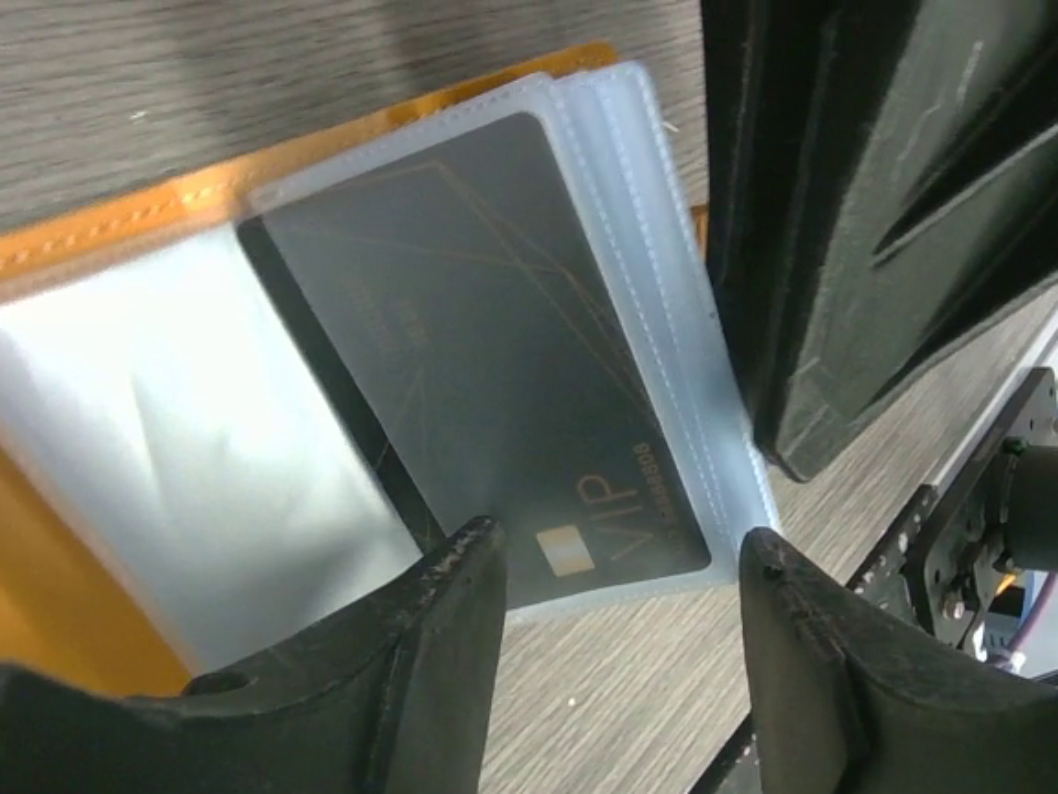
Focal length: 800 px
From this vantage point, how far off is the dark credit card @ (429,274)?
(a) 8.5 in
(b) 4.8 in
b
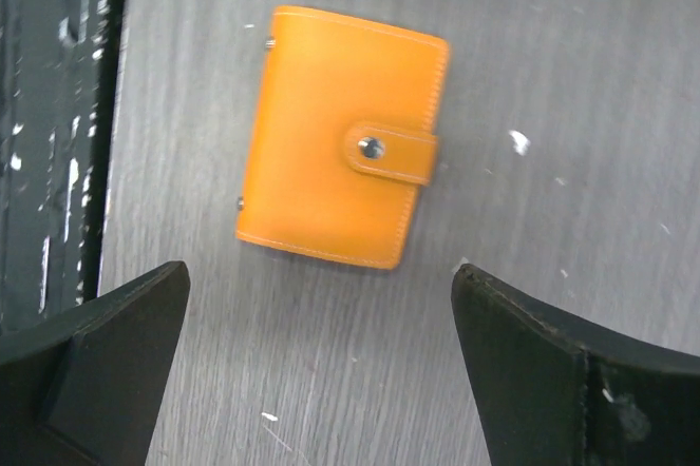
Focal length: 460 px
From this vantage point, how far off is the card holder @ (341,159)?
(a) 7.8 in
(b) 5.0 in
a
